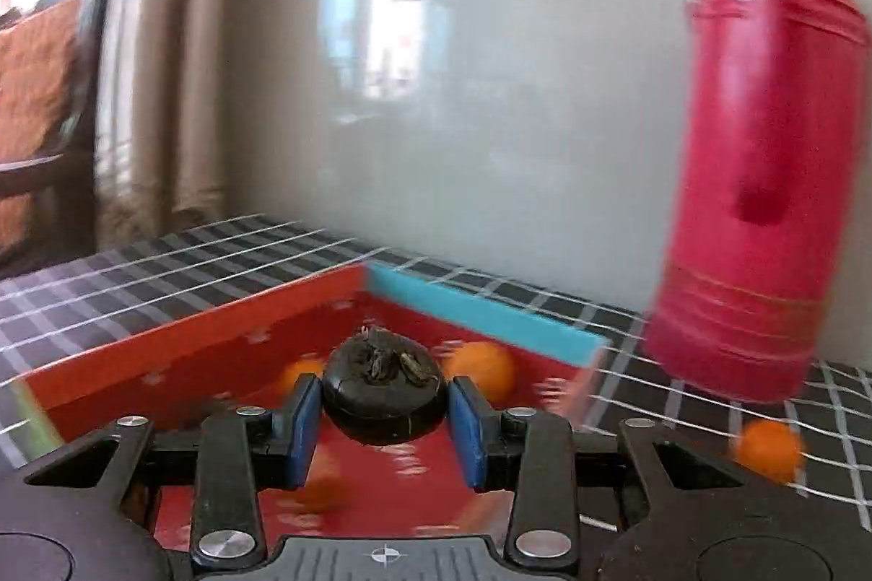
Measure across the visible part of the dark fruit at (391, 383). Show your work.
Actual span ≈ 2.9 cm
Opposite edges: (333, 424), (432, 355)
Apparent span = √((432 − 333)² + (424 − 355)²) = 121 px
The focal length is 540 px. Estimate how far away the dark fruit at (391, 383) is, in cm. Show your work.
Depth = focal length × actual span / apparent span = 540 × 2.9 / 121 = 12.9 cm
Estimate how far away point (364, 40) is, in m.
0.61
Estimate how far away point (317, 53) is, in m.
0.65
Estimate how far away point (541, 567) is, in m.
0.05
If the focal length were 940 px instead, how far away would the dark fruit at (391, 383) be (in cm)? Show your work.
Depth = focal length × actual span / apparent span = 940 × 2.9 / 121 = 22.5 cm
